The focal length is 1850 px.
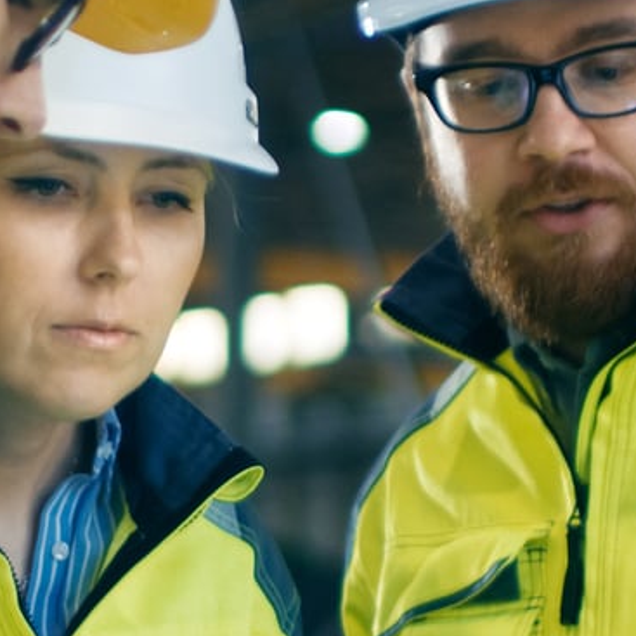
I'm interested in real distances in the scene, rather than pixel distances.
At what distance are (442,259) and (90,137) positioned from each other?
643 millimetres

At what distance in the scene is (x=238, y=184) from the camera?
10843mm

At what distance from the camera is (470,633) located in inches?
88.0

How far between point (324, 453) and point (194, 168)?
915 cm

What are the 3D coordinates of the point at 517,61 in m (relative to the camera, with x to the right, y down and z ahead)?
(0.25, -0.32, 2.32)

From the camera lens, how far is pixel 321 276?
13.3m

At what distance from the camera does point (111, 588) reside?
2.01 meters

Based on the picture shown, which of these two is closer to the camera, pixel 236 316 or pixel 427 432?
pixel 427 432

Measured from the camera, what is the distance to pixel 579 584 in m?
2.10

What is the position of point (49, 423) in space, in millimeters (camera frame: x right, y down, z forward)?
(-313, 123, 2142)

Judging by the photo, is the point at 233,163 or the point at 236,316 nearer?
the point at 233,163

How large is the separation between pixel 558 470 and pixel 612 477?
12 cm

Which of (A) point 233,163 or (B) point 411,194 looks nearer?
(A) point 233,163

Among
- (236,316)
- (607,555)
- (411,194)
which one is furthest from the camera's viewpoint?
(411,194)

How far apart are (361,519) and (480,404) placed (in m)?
0.25

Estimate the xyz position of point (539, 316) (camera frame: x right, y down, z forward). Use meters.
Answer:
(0.27, 0.00, 2.30)

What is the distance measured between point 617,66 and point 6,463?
891 millimetres

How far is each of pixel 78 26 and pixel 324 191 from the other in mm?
9480

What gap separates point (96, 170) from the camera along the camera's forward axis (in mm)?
2092

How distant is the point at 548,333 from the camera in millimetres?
2308

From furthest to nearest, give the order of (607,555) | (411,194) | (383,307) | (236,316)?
(411,194) > (236,316) > (383,307) > (607,555)

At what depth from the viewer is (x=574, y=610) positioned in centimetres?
210

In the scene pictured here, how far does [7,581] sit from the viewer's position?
6.18 ft
